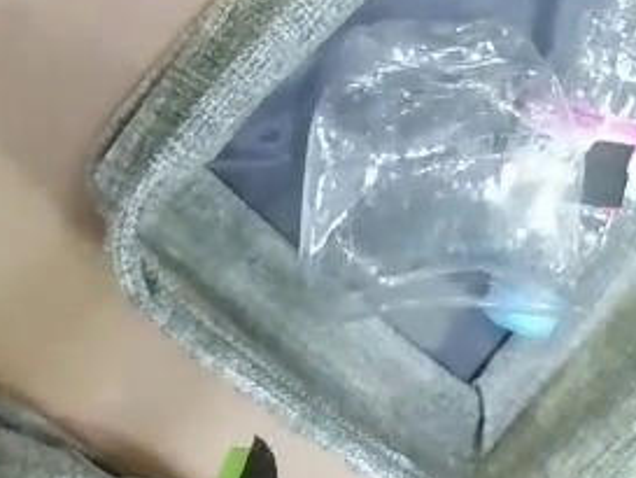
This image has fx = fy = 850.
[request] Could you check if the spot at pixel [329, 364] is closer to the camera than 30in?
[reply] yes
[request] Now find how far the spot at pixel [12, 383] is from the spot at pixel [518, 241]. Use a full sentence.
[reply] The real-world distance between the spot at pixel [518, 241] and the spot at pixel [12, 383] is approximately 7.8in.
[request] In terms of depth, which comes first from the camera: the spot at pixel [301, 19] or the spot at pixel [532, 166]? Use a full sentence.
[reply] Out of the spot at pixel [301, 19] and the spot at pixel [532, 166], closest to the camera is the spot at pixel [301, 19].
[request] Taking depth into account, what's the distance between the spot at pixel [532, 166] and the spot at pixel [126, 432]? Use a full sentence.
[reply] The distance from the spot at pixel [532, 166] to the spot at pixel [126, 432] is 7.4in.
[request] Estimate the camera's range to the spot at pixel [518, 241]. Use a full sentence.
[reply] The z-distance from the camera to the spot at pixel [518, 241] is 11.9in.
[request] What distance is there between the spot at pixel [341, 469] and the spot at pixel [329, 364]? Use a full sentence.
[reply] The real-world distance between the spot at pixel [341, 469] and the spot at pixel [329, 364] is approximately 2.5in.
